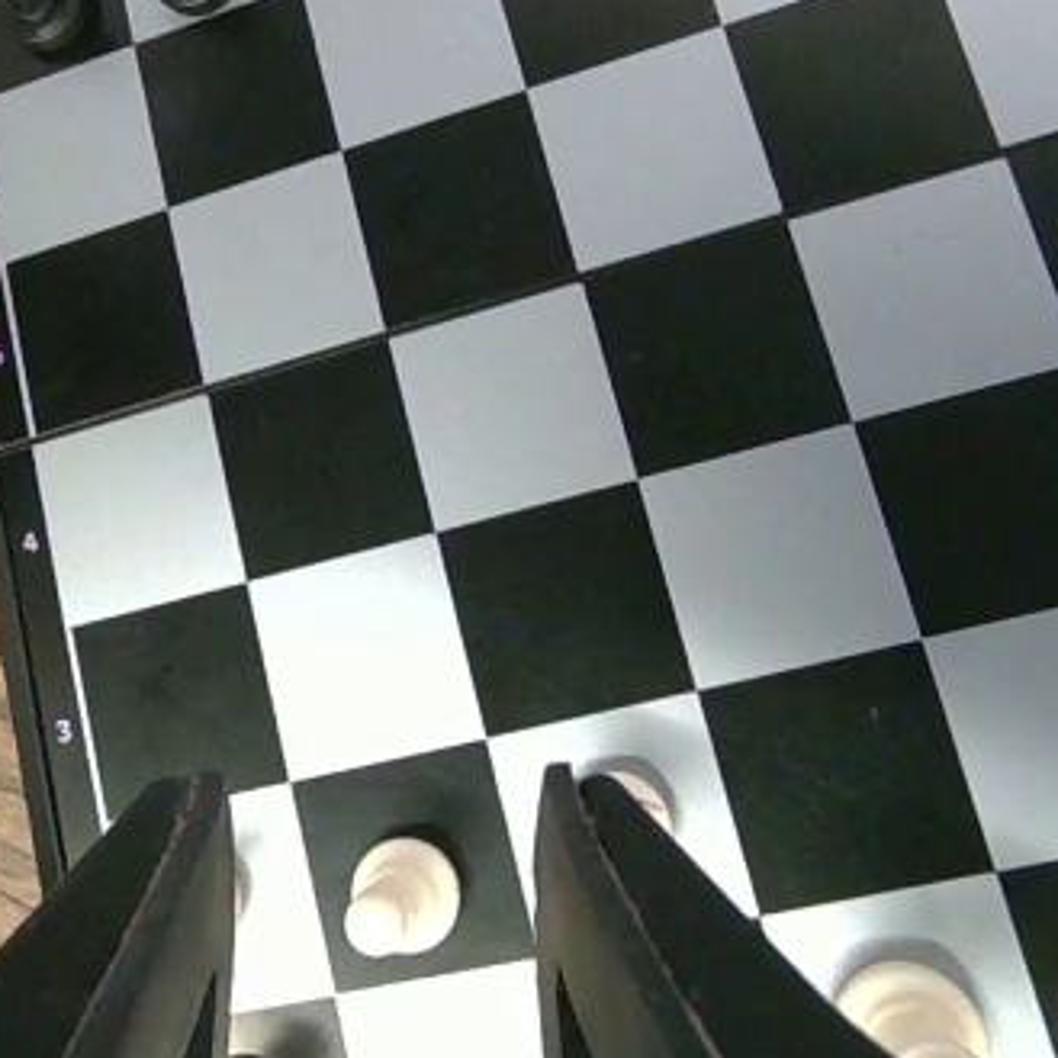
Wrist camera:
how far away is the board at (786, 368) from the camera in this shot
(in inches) 7.3 inches
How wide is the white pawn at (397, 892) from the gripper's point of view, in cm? 1.6 centimeters
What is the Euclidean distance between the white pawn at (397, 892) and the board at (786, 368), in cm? 9.5 centimeters
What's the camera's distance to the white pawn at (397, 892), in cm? 17.9 centimeters
